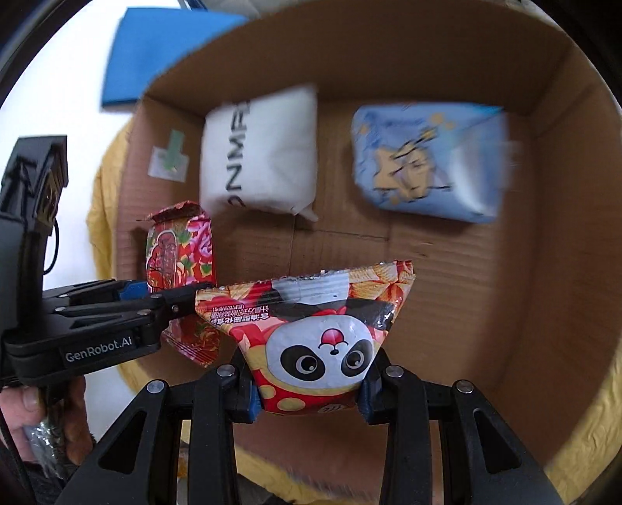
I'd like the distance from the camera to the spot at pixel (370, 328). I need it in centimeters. approx. 7.6cm
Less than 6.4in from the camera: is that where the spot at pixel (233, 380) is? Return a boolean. true
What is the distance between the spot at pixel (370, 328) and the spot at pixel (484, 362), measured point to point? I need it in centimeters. approx. 12.9cm
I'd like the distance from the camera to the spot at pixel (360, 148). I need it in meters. approx. 0.130m
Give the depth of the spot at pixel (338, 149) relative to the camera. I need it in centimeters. approx. 16.4cm
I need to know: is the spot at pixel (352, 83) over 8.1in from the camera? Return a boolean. false
